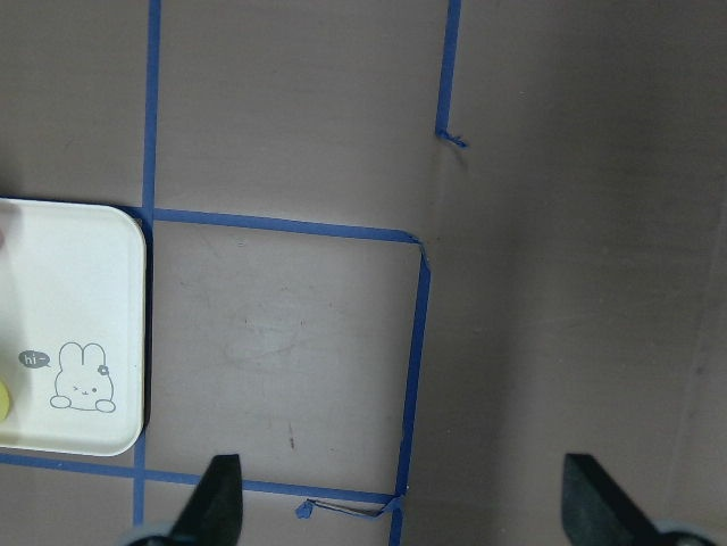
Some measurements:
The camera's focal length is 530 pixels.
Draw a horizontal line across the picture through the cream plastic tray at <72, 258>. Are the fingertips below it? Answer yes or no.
Yes.
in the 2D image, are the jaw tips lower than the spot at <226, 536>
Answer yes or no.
No.
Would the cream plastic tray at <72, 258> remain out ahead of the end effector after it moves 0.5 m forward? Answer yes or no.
No
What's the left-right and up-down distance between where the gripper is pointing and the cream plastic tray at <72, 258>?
Translate 0.270 m to the left and 0.038 m up.
